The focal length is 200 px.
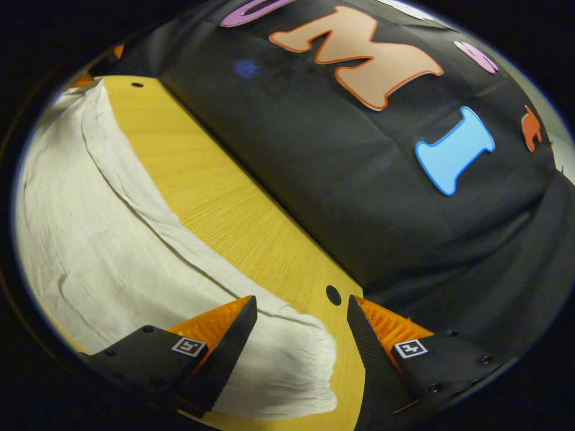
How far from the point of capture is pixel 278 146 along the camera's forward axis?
1.368 feet

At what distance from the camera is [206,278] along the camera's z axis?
0.193 metres

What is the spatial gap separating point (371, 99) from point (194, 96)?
0.501 m

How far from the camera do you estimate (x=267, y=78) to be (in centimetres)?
35.1

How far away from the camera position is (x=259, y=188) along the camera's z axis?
47.9 cm

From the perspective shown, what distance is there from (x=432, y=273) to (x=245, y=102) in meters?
0.786

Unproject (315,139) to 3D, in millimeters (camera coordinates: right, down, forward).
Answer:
(59, -190, 391)

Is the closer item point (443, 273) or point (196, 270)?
point (196, 270)

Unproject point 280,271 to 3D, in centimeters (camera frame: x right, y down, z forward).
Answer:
(-1.4, 11.0, 32.0)

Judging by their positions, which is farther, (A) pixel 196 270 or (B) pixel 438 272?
(B) pixel 438 272

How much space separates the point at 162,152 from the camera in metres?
0.283

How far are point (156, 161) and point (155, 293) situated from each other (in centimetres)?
24.6

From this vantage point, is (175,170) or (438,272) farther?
(438,272)

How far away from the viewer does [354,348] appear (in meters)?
0.285

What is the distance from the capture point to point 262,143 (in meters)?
0.425

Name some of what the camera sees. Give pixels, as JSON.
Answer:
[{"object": "trousers", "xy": [93, 239]}]

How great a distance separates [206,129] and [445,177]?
26.06 inches

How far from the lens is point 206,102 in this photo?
1.419ft
